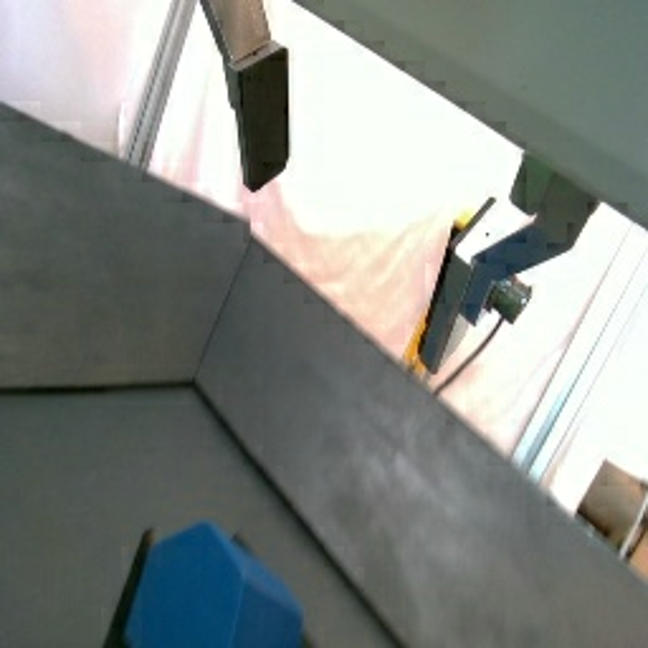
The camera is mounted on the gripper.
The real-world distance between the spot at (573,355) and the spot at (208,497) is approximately 45.8 cm.
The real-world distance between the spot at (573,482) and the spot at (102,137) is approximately 108.6 cm.
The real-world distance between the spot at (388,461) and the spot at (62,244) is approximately 39.3 cm.
